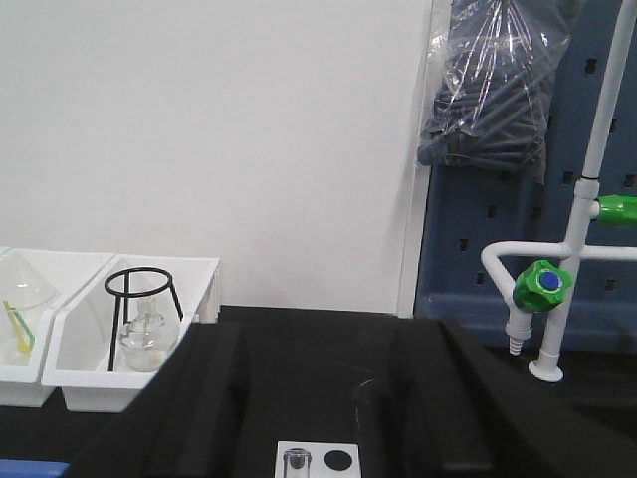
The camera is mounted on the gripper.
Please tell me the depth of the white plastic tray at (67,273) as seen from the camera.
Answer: About 75.0 centimetres.
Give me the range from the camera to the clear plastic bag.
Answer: About 64.4 centimetres.
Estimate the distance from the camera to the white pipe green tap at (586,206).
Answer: About 60.1 centimetres.
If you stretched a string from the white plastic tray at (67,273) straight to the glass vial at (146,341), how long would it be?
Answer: About 20.8 centimetres.
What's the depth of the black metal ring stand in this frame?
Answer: About 62.8 centimetres.
